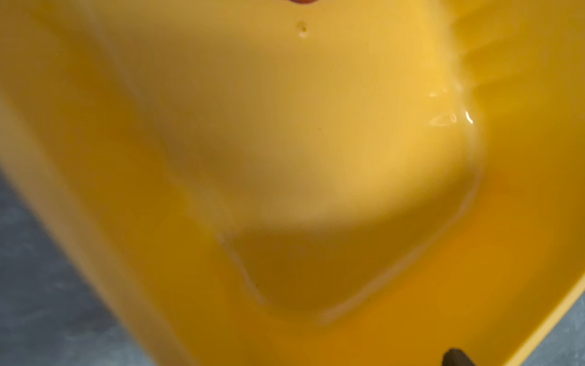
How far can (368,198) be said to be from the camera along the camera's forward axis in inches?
5.52

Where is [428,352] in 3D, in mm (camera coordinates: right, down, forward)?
(50, 58, 105)

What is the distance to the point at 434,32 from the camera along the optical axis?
0.144 m

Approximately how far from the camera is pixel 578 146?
0.118 metres

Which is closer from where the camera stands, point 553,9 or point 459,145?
point 553,9

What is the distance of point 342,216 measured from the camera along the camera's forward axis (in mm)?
137

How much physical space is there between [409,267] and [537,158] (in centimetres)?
7.8

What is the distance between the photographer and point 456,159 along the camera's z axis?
15.3cm

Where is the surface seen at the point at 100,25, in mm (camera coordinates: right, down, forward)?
(-58, -45, 108)

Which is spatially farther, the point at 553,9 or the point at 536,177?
the point at 536,177

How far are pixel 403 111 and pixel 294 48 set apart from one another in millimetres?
57

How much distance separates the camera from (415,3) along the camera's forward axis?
139 millimetres

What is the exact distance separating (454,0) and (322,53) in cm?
7.0

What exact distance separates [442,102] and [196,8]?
11.4 centimetres

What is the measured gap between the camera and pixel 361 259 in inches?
5.54

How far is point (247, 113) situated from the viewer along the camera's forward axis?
12.3 centimetres

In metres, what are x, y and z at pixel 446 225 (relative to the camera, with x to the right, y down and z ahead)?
(0.081, 0.021, 0.152)

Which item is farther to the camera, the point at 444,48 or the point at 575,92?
the point at 444,48

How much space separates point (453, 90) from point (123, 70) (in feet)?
0.462

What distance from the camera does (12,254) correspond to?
0.372 feet

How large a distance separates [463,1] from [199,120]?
0.126m
